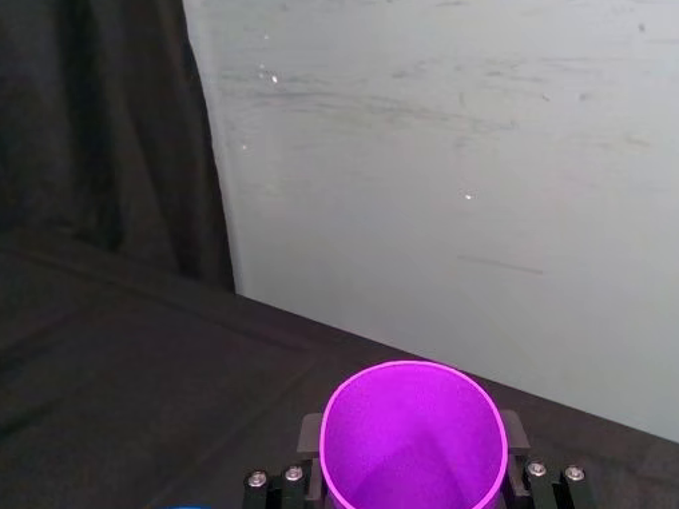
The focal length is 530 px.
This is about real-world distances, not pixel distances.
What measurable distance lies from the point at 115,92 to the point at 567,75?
0.644 m

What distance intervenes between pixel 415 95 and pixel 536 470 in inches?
23.53

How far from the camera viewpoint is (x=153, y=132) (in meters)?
0.865

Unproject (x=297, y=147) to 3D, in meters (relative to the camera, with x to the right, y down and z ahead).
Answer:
(-0.064, -0.165, 0.829)

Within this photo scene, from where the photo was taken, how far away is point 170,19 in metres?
0.819

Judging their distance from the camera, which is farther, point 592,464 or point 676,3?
point 676,3

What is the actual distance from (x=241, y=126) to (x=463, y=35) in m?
0.406

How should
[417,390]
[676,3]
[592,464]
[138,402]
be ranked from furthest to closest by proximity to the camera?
[676,3] > [138,402] > [592,464] > [417,390]

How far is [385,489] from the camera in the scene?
0.633 ft

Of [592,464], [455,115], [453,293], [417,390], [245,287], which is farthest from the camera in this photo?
[245,287]

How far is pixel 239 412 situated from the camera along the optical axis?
1.334 feet

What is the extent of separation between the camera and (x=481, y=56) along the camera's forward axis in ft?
2.013

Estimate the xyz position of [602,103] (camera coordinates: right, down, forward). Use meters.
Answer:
(0.285, -0.164, 0.555)

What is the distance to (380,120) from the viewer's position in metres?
0.726

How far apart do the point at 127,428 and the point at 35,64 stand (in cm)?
58.1

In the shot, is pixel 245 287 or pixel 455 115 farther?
pixel 245 287

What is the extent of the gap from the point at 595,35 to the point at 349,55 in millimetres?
313

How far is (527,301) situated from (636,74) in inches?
12.08

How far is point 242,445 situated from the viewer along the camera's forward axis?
37.4 cm

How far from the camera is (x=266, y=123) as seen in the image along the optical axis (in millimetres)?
846

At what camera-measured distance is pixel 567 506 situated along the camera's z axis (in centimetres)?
14.0

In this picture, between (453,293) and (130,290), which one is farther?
(453,293)

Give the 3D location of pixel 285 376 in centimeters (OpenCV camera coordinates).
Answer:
(-4.5, 10.2, 44.2)
